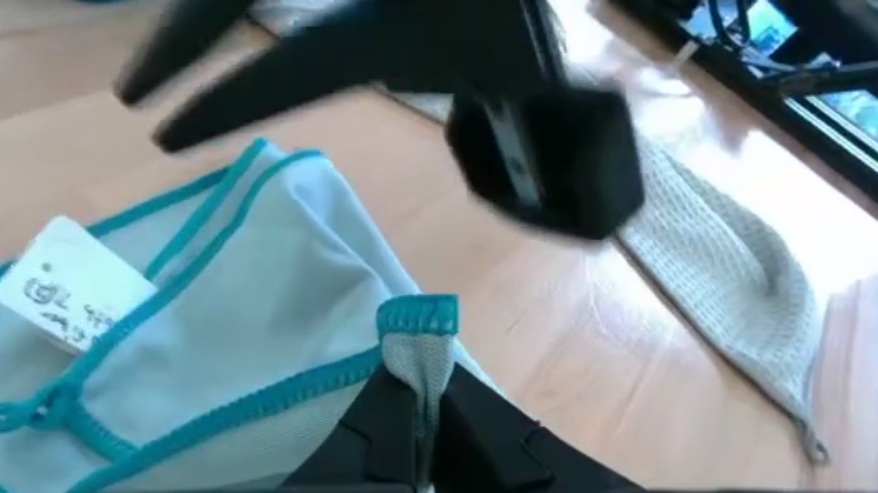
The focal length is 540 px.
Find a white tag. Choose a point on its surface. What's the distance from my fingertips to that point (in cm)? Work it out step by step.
Where the fingertips would meet: at (414, 386), depth ≈ 11.0 cm
White tag: at (69, 285), depth ≈ 18.2 cm
Forward = object depth - fingertip depth = 18.2 - 11.0 = 7.2 cm
Right of the fingertips ≈ -11.1 cm
Down from the fingertips ≈ -2.1 cm
Distance = √(forward² + right² + down²) = √(7.2² + (-11.1)² + (-2.1)²) = 13.4 cm
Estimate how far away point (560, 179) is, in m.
0.148
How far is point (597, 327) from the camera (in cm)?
28.9
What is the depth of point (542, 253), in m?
0.306
